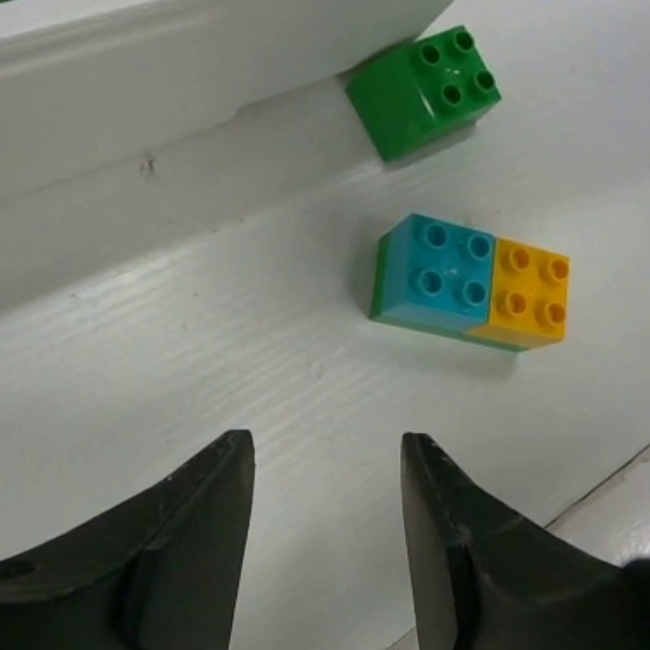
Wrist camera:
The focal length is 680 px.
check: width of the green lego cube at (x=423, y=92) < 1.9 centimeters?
no

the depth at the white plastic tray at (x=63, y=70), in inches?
about 5.7 inches

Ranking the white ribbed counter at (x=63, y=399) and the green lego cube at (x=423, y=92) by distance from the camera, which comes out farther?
the green lego cube

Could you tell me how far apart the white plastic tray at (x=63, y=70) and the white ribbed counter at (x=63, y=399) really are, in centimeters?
about 9.8 centimeters

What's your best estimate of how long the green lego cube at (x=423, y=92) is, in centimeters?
about 5.0 centimeters

